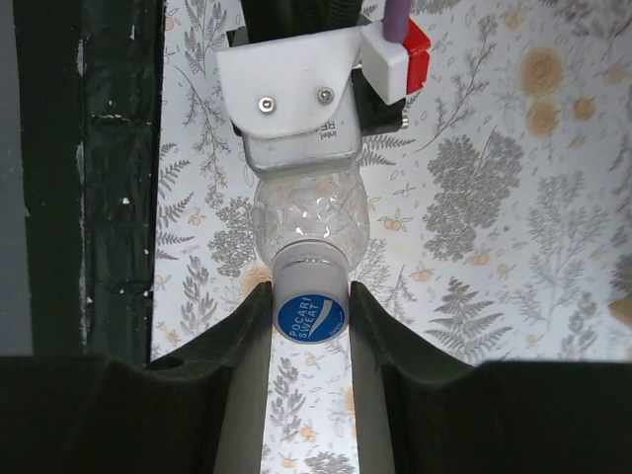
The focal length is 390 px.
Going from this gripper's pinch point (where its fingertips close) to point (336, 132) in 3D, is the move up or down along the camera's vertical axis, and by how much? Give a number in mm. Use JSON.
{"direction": "up", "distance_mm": 56}

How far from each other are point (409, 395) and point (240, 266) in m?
0.351

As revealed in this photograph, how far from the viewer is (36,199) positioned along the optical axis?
14.43 inches

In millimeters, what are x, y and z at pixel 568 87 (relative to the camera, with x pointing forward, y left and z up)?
(350, -230, 140)

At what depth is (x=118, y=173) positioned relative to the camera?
36.5 cm

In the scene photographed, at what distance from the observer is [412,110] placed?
13.88 inches

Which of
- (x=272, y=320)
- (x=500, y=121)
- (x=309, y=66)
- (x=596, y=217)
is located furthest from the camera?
(x=596, y=217)

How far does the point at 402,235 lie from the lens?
0.381m

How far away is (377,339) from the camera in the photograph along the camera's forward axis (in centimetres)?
9.0

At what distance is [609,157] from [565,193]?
0.167 ft

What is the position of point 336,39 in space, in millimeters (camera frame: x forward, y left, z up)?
(129, -7, 68)

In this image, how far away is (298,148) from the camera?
13.3cm

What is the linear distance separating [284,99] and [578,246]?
0.380 metres

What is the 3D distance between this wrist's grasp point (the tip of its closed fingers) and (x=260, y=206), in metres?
0.044

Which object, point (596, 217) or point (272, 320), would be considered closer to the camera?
point (272, 320)

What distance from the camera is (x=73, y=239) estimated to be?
376mm

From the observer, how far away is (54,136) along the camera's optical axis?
0.353 m

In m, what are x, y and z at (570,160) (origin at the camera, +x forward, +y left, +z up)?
(0.366, -0.242, 0.077)

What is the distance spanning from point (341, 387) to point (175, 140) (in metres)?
0.304

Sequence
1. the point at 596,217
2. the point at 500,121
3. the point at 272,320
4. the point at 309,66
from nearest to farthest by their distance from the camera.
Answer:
the point at 272,320, the point at 309,66, the point at 500,121, the point at 596,217

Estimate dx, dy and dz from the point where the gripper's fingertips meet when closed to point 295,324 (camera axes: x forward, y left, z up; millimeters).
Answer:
(-14, 6, -10)

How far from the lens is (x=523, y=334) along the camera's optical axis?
0.409m

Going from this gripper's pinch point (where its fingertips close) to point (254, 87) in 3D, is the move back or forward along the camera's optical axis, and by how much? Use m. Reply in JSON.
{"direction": "back", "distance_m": 0.020}

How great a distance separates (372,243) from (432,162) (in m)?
0.095

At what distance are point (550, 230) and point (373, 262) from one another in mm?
178

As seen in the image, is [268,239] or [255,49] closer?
[255,49]

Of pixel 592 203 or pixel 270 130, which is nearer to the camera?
pixel 270 130
